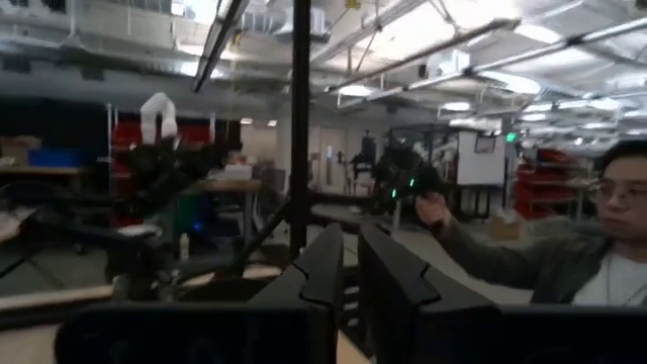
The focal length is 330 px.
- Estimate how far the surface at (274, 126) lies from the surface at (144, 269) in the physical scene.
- About 4.43 m.
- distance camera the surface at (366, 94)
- About 5.18 m.
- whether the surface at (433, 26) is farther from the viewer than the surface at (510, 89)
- No.
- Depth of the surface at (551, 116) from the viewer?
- About 5.05 m.
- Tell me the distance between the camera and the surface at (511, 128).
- About 5.08 m.
